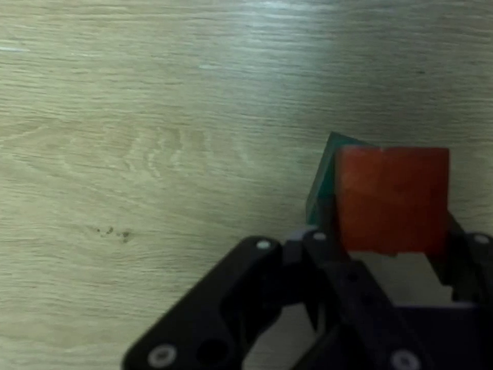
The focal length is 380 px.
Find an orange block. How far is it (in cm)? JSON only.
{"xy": [392, 179], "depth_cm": 14.0}
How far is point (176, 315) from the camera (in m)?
0.089
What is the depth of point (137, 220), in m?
0.246
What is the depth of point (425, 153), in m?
0.139
